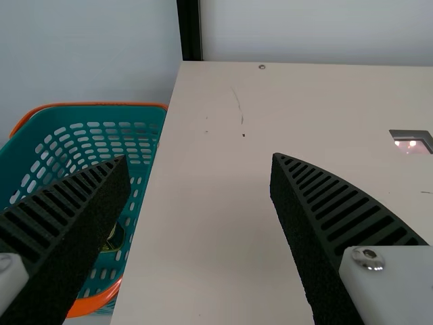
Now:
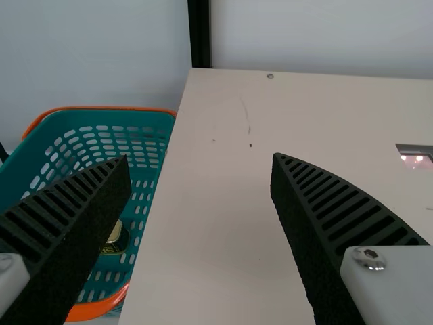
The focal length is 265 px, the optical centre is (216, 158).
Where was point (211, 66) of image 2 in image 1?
[202, 58]
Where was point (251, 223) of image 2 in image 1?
[245, 213]
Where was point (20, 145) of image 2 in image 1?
[8, 143]
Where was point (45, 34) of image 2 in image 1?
[31, 30]
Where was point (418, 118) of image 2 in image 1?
[411, 105]
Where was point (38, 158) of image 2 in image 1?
[28, 156]
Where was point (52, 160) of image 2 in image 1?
[42, 158]
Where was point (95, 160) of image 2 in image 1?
[88, 157]
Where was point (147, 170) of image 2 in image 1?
[141, 167]
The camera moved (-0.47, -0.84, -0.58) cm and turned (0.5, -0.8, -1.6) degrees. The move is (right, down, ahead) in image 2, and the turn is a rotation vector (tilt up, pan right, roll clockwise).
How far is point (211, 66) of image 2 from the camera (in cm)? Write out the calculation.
In image 1: (202, 58)
Lens distortion: small
Without the rotation = (202, 58) rotated by (-0.5, 0.8, 1.6) degrees = (209, 60)
Parallax in y = 60 - 66 = -6 px, too small to triangulate
Depth by eye ≈ 57.4 cm
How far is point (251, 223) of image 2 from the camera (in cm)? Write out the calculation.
In image 1: (245, 213)
Lens distortion: small
Without the rotation = (245, 213) rotated by (-0.5, 0.8, 1.6) degrees = (247, 216)
Parallax in y = 216 - 223 = -7 px, too small to triangulate
Depth by eye ≈ 32.7 cm
